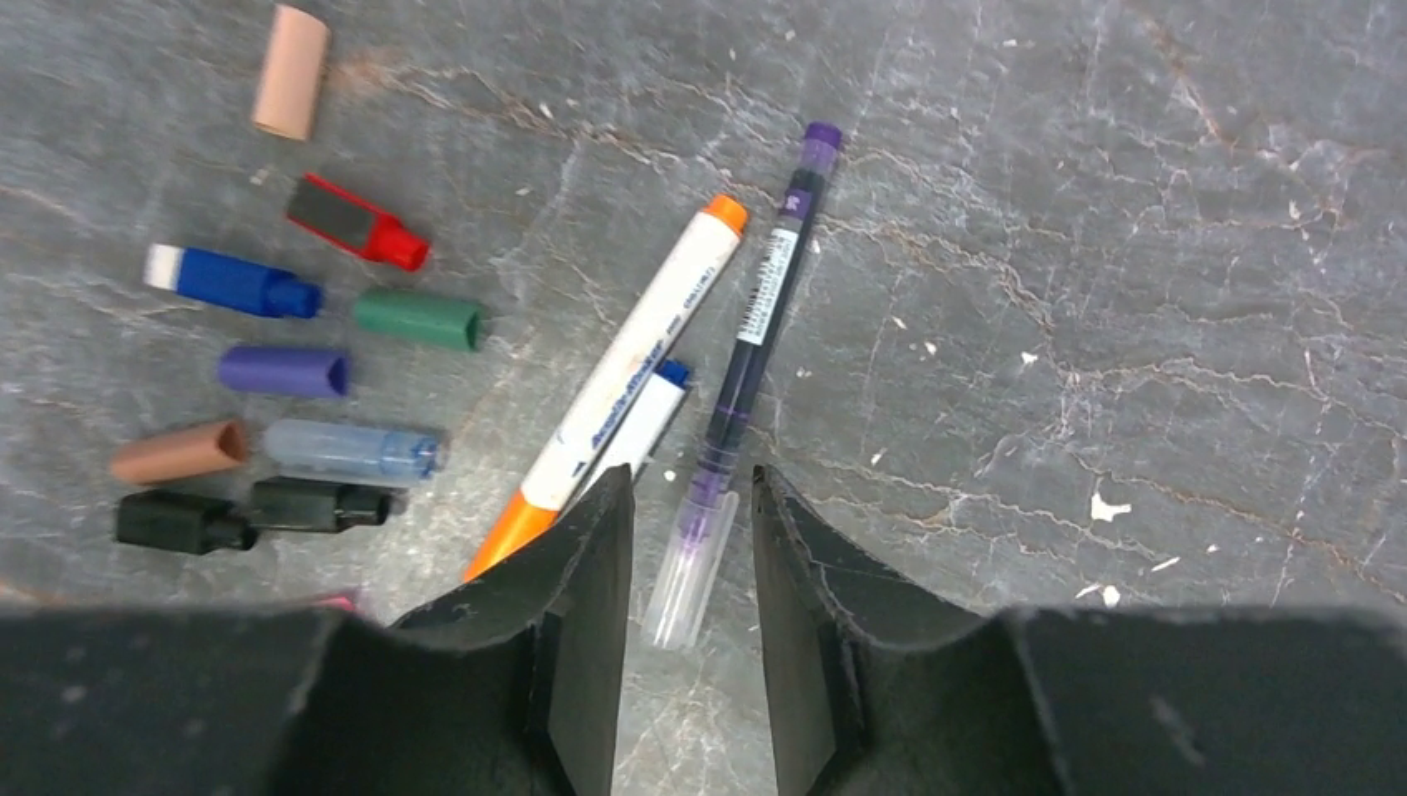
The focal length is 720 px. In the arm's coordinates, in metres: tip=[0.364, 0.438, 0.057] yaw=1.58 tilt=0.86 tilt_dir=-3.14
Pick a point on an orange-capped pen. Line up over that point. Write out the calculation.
Orange-capped pen: at (710, 239)
Where the gripper would land: (693, 460)
Error right in the image ≈ 0.006 m
Error up in the image ≈ 0.056 m
Image right, in the arm's axes = (cos(yaw), sin(yaw)) = (cos(1.58), sin(1.58)) = (-0.009, 1.000)
Image up, in the arm's axes = (-sin(yaw), cos(yaw)) = (-1.000, -0.009)
Move = error right × image right + error up × image up = 0.006 × (-0.009, 1.000) + 0.056 × (-1.000, -0.009) = (-0.056, 0.005) m
Target = tip + move = (0.364, 0.438) + (-0.056, 0.005) = (0.308, 0.443) m
Length of the move = √((-0.056)² + 0.005²) = 0.056 m
Lined up before the move (within 0.02 m)? 0.056 ≥ 0.02, so no
